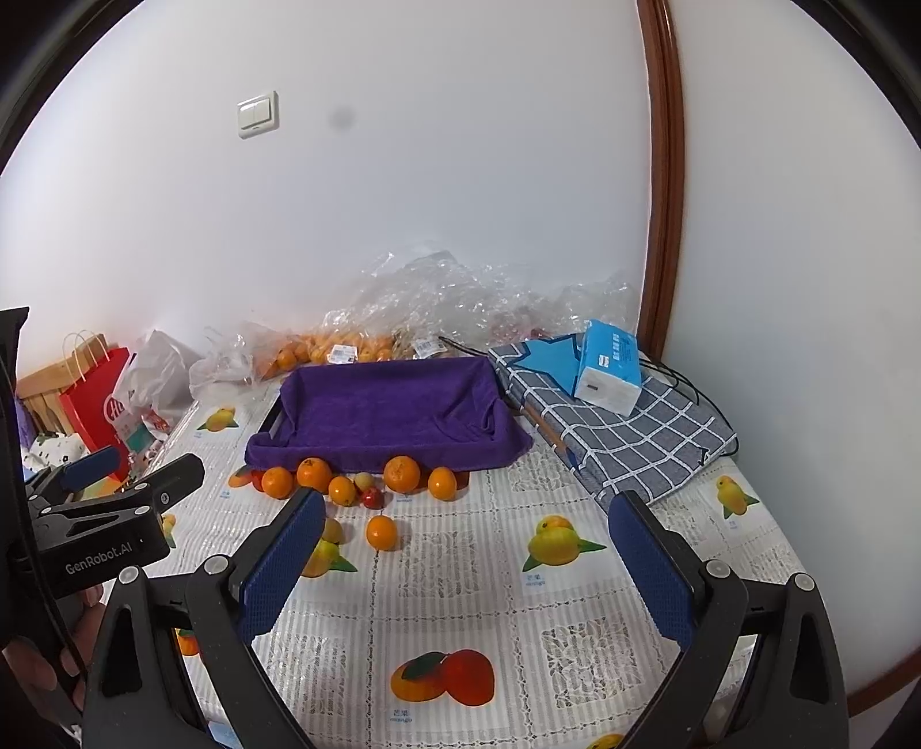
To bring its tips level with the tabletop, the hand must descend 20.6 centimeters.
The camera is 30.9 centimeters above the tabletop.
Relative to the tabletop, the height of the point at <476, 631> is 0.0 centimeters.
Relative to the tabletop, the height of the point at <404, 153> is 37.2 centimeters.
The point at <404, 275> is 13.4 centimeters above the tabletop.
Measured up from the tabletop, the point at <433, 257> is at 16.3 centimeters.
